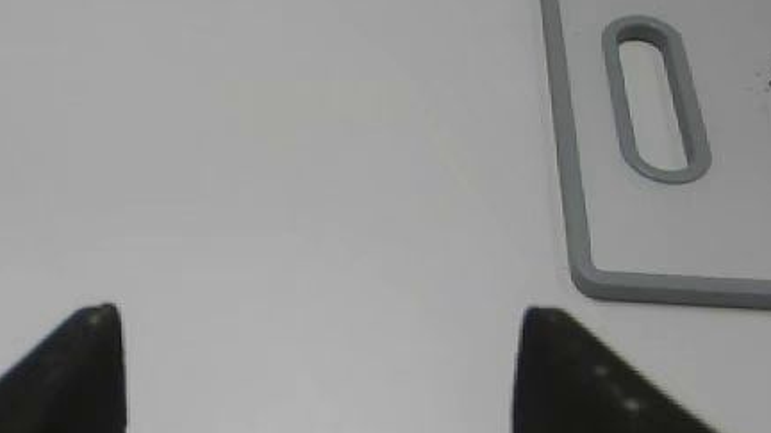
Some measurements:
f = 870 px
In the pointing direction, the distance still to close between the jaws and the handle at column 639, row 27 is 36.5 cm.
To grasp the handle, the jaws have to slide right.
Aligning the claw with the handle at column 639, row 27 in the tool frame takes 17.8 cm right and 3.7 cm down.
